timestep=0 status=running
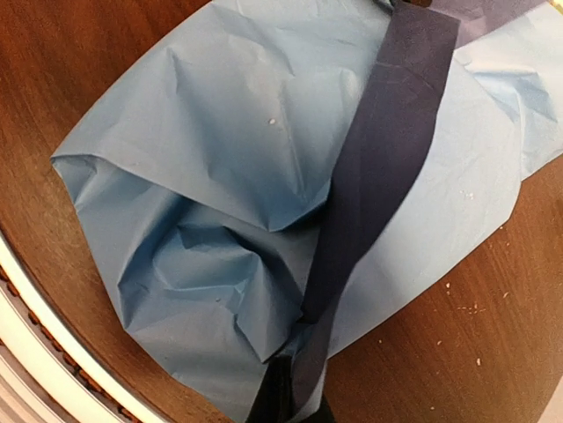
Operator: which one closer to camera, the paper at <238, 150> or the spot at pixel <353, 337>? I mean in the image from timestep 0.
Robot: The paper at <238, 150>.
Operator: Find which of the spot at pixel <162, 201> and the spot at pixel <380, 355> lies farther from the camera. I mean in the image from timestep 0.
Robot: The spot at pixel <380, 355>.
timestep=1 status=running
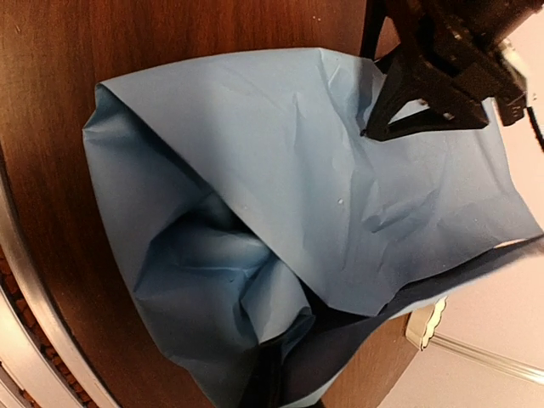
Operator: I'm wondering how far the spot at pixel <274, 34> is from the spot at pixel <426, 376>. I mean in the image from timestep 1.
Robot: 89.3 cm.
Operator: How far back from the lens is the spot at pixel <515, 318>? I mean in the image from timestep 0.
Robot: 23.5 cm.
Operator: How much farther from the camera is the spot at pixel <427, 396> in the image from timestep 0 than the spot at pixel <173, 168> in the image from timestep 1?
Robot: 6.6 cm.
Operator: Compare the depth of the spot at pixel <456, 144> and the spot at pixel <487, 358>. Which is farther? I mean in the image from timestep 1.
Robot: The spot at pixel <487, 358>.
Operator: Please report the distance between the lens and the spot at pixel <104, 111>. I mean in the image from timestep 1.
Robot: 10.2 cm.
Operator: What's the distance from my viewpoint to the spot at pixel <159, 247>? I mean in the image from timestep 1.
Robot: 11.8 cm.
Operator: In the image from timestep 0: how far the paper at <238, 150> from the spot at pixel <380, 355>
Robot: 15.0 cm.
